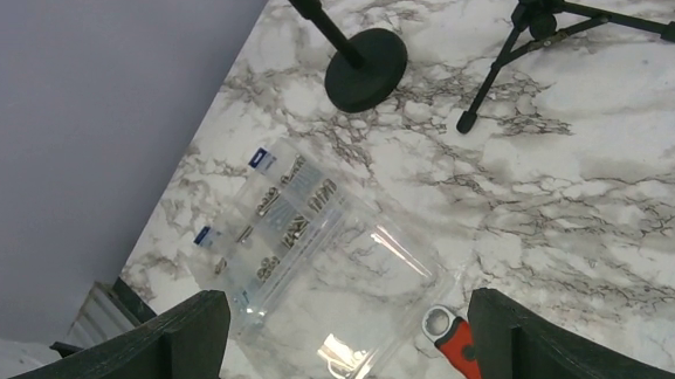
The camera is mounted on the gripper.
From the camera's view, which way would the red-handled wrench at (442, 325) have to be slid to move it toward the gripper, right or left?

left

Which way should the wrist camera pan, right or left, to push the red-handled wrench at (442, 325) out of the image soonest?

left

